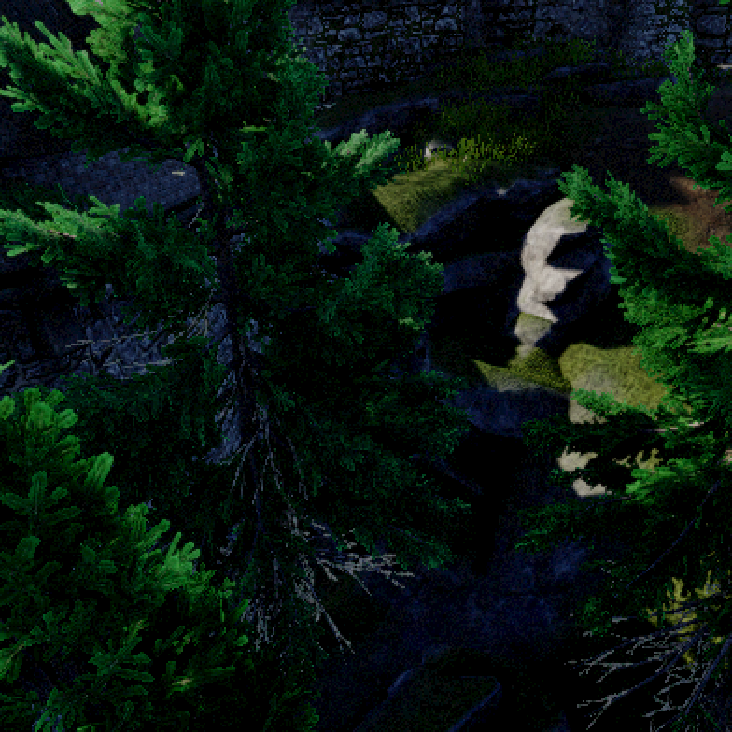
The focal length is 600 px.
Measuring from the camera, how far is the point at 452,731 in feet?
26.6

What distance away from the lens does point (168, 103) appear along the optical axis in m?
5.62

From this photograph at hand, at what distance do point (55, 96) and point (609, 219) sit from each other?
494 cm

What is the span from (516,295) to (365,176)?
7683 millimetres

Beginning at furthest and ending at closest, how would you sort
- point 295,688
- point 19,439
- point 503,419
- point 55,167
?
point 503,419 → point 55,167 → point 295,688 → point 19,439

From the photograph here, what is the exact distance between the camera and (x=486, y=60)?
66.8 feet

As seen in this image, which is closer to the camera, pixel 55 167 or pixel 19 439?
pixel 19 439

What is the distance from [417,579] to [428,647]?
1542 millimetres

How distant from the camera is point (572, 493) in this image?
11.1m

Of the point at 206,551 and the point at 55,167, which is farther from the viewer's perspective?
the point at 55,167

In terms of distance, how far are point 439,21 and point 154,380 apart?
20.7m

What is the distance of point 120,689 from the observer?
299 centimetres

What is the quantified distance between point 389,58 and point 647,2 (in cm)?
1021

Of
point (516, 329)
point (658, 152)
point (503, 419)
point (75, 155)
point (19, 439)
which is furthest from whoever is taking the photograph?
point (516, 329)

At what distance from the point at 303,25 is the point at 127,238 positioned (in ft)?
66.3

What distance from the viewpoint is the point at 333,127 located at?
20810mm

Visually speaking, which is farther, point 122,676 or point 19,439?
point 19,439

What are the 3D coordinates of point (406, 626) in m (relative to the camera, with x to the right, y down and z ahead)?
(0.80, 5.10, 11.35)

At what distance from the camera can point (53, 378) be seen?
9.10 m

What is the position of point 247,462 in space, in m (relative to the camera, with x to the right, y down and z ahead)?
(-1.55, 1.29, 8.00)

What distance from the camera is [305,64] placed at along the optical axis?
7.30 metres

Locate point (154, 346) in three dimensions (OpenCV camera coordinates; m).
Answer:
(-4.22, -0.36, 12.42)

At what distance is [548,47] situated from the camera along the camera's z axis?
867 inches
